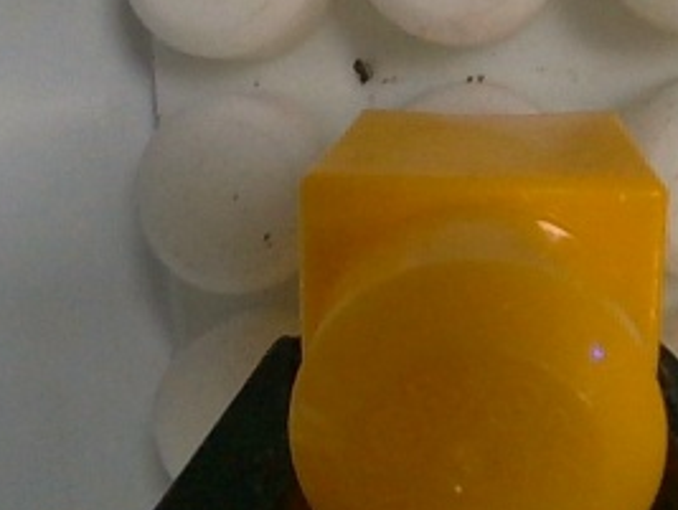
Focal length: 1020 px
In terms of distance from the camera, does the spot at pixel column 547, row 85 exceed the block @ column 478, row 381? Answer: Yes.
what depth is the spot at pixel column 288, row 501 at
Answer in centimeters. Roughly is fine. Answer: Approx. 8 centimetres.
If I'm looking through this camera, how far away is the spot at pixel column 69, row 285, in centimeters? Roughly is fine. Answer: Approx. 17 centimetres.
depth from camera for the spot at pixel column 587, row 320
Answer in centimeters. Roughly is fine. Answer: Approx. 7 centimetres.
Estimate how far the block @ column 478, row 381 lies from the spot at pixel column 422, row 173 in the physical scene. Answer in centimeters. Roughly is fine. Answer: Approx. 2 centimetres.
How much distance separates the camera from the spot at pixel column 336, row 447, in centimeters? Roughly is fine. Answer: Approx. 7 centimetres.
